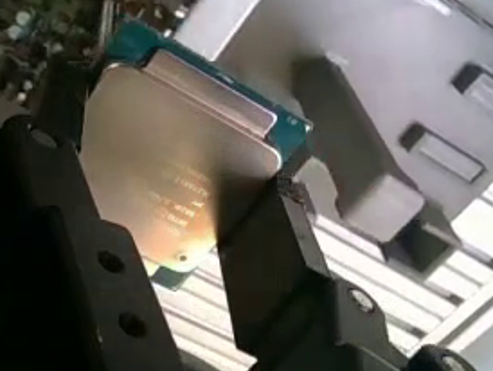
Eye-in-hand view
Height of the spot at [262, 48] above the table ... 0 in.
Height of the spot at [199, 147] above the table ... 10 in.
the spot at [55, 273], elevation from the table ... 12 in.
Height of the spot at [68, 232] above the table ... 12 in.
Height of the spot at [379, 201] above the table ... 5 in.
